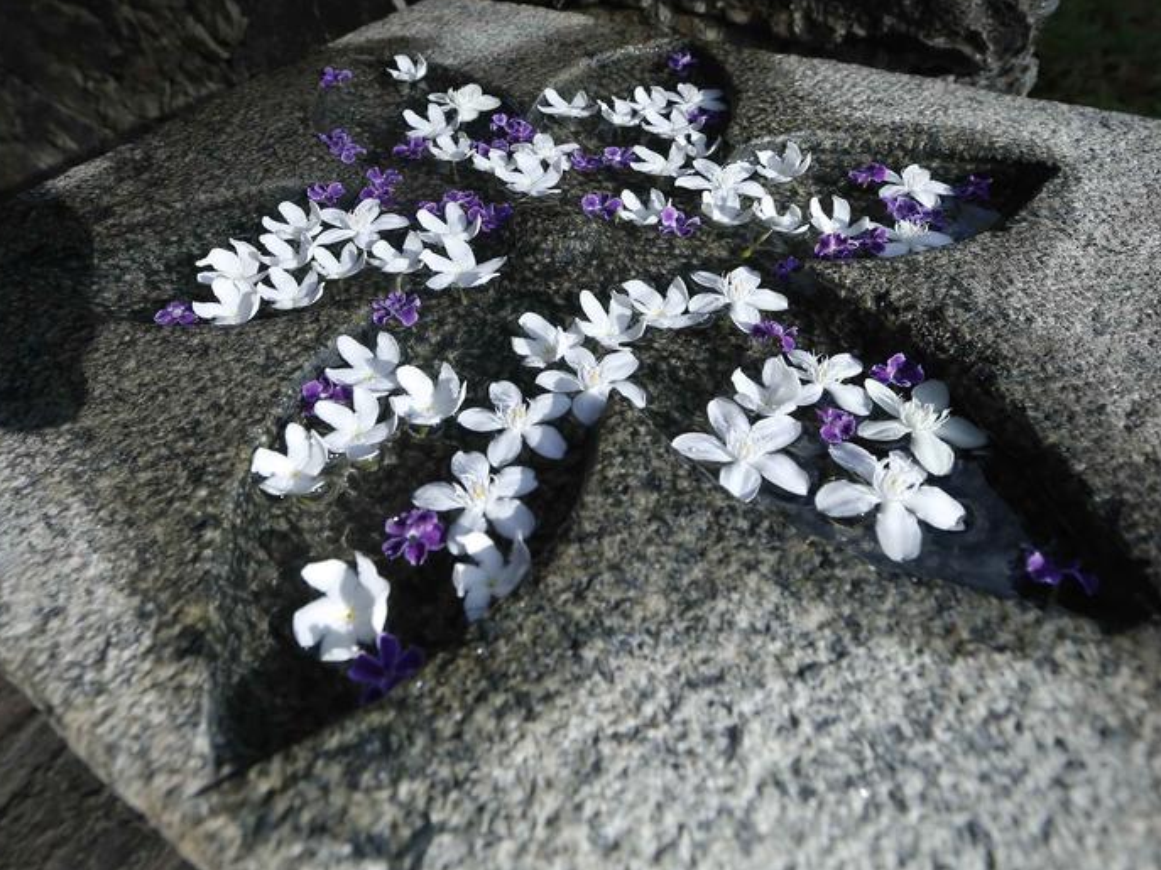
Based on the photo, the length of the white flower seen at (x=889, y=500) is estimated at 42 millimetres.
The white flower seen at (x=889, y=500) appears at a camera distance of 310 millimetres.
